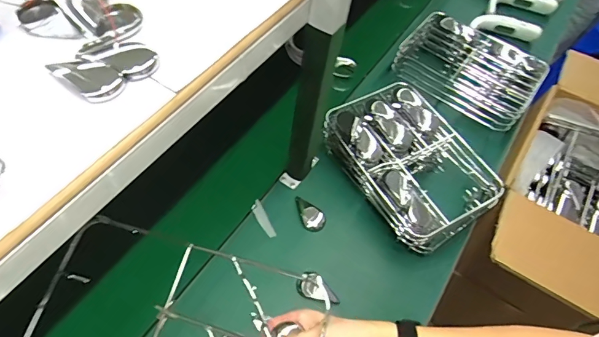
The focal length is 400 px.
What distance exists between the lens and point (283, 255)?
0.81 m

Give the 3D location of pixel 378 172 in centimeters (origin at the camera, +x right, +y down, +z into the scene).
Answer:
(15.7, 0.7, 82.5)

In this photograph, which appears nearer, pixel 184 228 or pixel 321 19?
pixel 321 19

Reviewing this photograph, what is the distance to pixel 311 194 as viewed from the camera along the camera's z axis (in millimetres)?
870

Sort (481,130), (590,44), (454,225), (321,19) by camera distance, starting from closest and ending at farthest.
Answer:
(321,19) < (454,225) < (481,130) < (590,44)

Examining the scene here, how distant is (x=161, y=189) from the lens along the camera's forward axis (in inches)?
30.65

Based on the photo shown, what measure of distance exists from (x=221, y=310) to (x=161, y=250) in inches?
7.33

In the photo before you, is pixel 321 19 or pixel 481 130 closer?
pixel 321 19

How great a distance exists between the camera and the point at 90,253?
2.407 ft

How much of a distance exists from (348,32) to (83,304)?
1381mm

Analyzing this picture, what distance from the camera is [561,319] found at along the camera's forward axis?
113.5 cm

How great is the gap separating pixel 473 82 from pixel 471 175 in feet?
1.02

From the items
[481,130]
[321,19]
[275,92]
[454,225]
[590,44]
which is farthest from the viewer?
[590,44]

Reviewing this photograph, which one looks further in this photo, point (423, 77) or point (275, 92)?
point (423, 77)

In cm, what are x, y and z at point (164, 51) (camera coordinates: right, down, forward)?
(-20.9, -18.1, 60.8)

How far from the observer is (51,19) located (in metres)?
0.42

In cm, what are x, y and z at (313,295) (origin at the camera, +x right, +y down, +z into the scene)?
(2.4, 23.6, 76.3)

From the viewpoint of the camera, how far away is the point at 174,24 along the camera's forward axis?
0.59 meters

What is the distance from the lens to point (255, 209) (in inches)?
33.24

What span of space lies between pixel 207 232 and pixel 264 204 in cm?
13.0

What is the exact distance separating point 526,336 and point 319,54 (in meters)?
0.44

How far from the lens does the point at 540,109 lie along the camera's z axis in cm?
110.8

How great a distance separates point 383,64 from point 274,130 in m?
0.53
